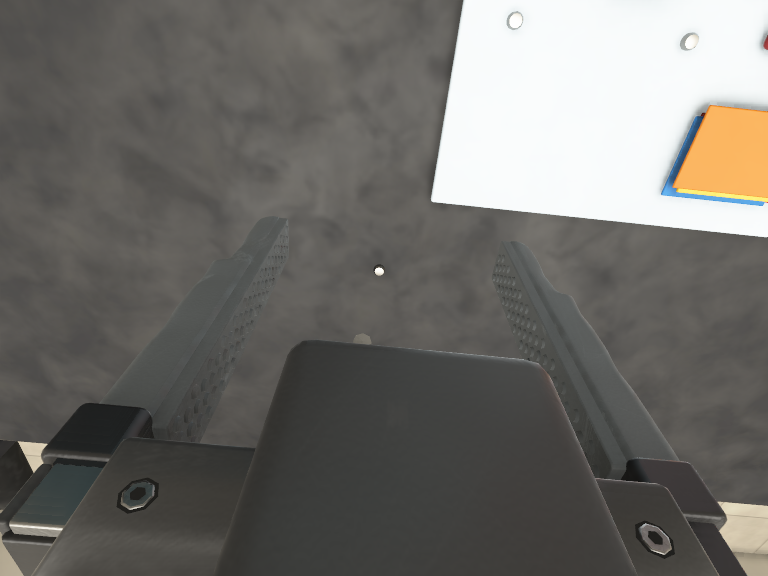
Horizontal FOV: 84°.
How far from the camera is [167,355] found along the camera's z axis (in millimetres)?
91

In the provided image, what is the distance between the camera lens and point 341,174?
29.4 centimetres

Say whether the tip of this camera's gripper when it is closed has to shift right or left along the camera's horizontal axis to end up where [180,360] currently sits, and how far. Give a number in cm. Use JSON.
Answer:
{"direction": "left", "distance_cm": 4.6}

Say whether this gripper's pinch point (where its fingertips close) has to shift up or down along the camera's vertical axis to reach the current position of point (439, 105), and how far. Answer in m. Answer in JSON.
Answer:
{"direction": "up", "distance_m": 0.100}

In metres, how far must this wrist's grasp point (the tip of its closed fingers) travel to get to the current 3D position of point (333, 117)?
0.147

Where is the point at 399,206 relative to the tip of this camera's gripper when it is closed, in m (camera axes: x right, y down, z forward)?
(0.007, -0.043, 0.137)

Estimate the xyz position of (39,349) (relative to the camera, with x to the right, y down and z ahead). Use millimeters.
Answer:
(-307, 55, 382)

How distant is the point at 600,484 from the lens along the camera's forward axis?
63 millimetres

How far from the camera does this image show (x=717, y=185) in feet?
0.902

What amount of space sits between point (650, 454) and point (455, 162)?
9.07 inches

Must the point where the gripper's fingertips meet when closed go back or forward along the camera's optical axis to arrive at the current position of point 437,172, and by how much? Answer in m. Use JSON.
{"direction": "forward", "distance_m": 0.117}

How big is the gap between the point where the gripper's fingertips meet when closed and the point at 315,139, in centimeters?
15.0

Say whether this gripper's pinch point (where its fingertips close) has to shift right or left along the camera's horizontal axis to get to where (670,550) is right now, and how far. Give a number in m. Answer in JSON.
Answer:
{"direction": "right", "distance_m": 0.033}

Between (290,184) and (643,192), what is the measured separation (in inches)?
9.44

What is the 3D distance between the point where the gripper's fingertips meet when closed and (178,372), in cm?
9.8

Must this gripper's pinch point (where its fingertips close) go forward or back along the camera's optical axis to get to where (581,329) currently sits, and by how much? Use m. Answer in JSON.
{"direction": "back", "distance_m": 0.052}

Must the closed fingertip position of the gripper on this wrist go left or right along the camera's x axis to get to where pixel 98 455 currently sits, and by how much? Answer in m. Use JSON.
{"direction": "left", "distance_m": 0.048}

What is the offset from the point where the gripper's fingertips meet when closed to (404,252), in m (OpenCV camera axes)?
(0.012, -0.011, 0.156)

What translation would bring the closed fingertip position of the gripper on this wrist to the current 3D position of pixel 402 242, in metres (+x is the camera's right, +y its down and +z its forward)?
(0.010, -0.019, 0.152)

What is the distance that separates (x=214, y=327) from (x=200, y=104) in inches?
8.91
